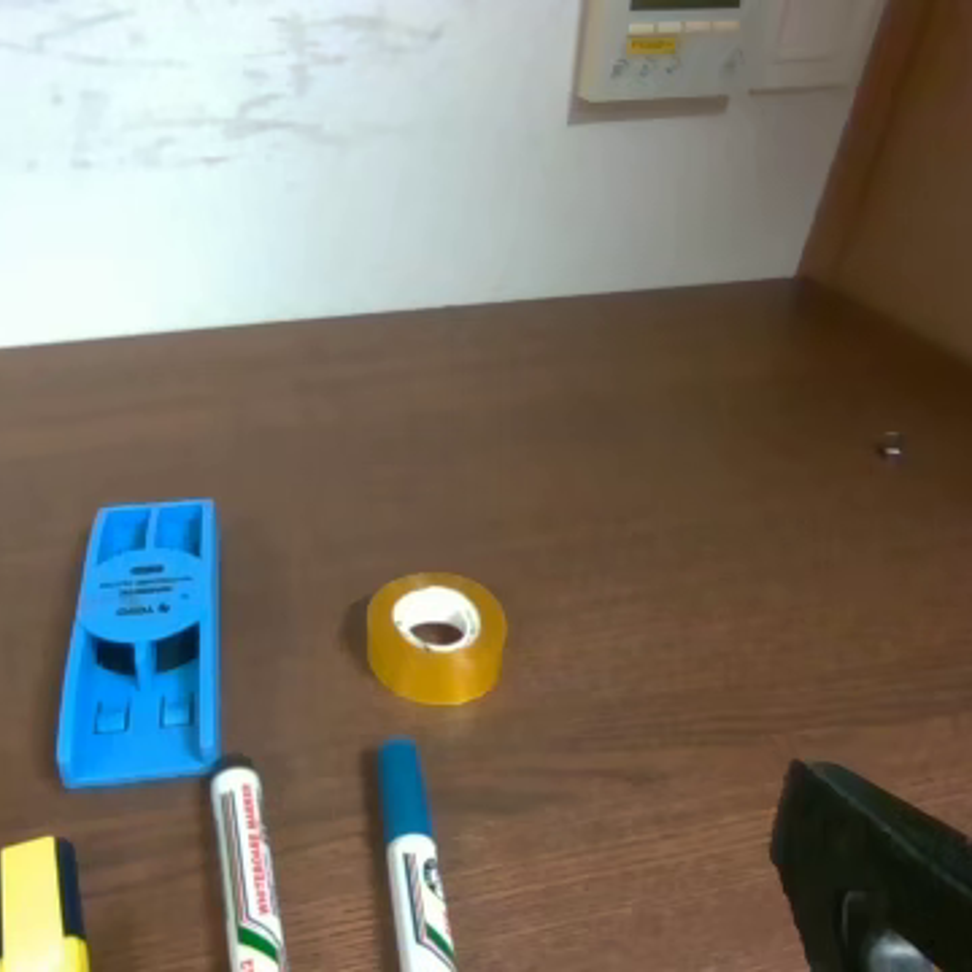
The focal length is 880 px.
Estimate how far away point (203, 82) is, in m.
0.537
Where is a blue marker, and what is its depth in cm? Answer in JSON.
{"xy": [411, 851], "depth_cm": 26.1}
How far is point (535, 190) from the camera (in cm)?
62.9
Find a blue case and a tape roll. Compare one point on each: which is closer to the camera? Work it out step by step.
Blue case: at (136, 738), depth ≈ 30.5 cm
Tape roll: at (436, 616), depth ≈ 35.7 cm
Compare the depths: 30.5 < 35.7
Closer to the camera: blue case
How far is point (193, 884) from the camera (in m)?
0.268
